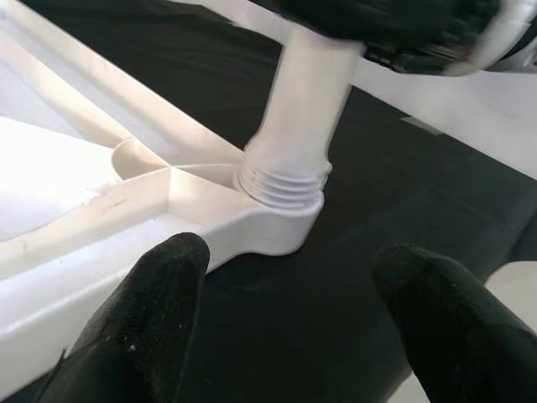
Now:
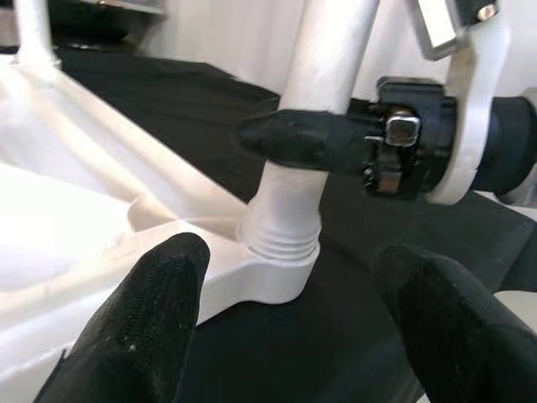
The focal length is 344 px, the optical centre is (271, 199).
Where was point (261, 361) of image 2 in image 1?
[261, 315]
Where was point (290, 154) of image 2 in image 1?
moved
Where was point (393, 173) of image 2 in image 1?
moved
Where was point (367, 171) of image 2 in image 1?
moved
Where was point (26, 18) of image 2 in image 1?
out of view
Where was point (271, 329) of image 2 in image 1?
[272, 283]
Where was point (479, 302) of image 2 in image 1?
on the gripper
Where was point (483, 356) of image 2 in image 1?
on the gripper
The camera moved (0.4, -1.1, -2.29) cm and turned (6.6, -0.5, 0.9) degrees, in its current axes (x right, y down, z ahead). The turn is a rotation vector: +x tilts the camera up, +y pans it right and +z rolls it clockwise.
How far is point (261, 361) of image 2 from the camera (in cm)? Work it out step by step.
Same point in image 1: (261, 315)
Lens distortion: small
Without the rotation = (261, 315) rotated by (-6.6, 0.5, -0.9) degrees = (266, 361)
Parallax in x = 266 - 261 = 5 px, too small to triangulate
Depth ≈ 22.1 cm
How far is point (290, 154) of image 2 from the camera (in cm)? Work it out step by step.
Same point in image 1: it moved, so can't triangulate
Depth ≈ 16.6 cm
